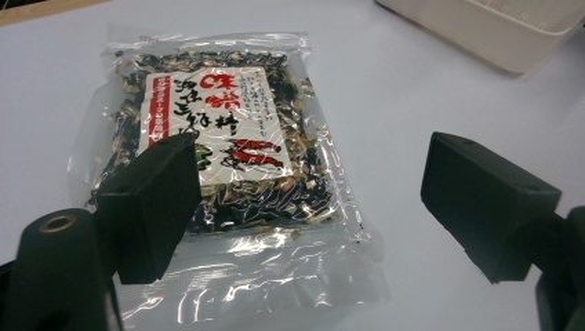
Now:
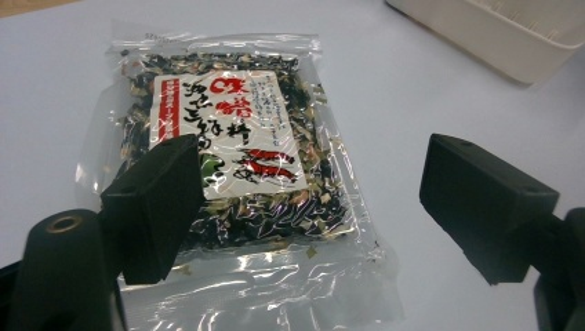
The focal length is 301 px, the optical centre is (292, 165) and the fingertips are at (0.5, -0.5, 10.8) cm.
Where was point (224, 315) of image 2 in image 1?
[209, 293]
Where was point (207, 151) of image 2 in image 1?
[196, 142]
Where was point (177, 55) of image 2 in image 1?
[169, 55]
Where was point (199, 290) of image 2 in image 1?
[184, 270]
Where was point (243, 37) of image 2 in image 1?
[234, 37]
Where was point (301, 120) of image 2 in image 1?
[288, 112]
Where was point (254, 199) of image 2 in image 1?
[240, 185]
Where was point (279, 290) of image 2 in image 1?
[263, 270]
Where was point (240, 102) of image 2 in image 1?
[229, 96]
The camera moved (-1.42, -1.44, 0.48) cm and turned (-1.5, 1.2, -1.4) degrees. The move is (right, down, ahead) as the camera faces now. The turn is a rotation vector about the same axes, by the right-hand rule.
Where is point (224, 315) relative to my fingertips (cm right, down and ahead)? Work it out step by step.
Match in image 1: (209, 293)
Lens distortion: small
Without the rotation = (209, 293) rotated by (1.5, -1.2, 1.4) degrees = (200, 282)
Shift in y = 282 - 315 = -33 px
Pixels from centre = 282 - 165 = 117 px
Depth = (focal length · move down - pixels from centre · move ahead) / shift = (301 · (-1.44) - 117 · 0.48) / (-33) = (-433.44 - 56.16) / (-33) = -489.6 / (-33) = 14.8 cm
Right of the camera = (x - centre x) · depth / focal length = (224 - 292) · 14.8 / 301 = -3.3 cm
Down from the camera = (y - centre y) · depth / focal length = (315 - 165) · 14.8 / 301 = 7.4 cm
From the fingertips = (right, down, depth) - fingertips = (-3.3, 7.4, 14.8) - (0.5, -0.5, 10.8) = (-3.8, 7.9, 4.0) cm
Is that point where the fingertips would close? no
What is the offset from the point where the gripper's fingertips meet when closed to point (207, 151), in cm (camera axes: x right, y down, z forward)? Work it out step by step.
Match in image 1: (196, 142)
Lens distortion: small
Without the rotation = (196, 142) rotated by (1.5, -1.2, 1.4) degrees = (189, 131)
Shift in y = 131 - 151 = -20 px
Pixels from centre = 131 - 165 = -34 px
Depth = (focal length · move down - pixels from centre · move ahead) / shift = (301 · (-1.44) - (-34) · 0.48) / (-20) = (-433.44 - (-16.32)) / (-20) = -417.12 / (-20) = 20.9 cm
Right of the camera = (x - centre x) · depth / focal length = (207 - 292) · 20.9 / 301 = -5.9 cm
Down from the camera = (y - centre y) · depth / focal length = (151 - 165) · 20.9 / 301 = -1.0 cm
From the fingertips = (right, down, depth) - fingertips = (-5.9, -1.0, 20.9) - (0.5, -0.5, 10.8) = (-6.4, -0.5, 10.1) cm
Is that point where the fingertips would close? no
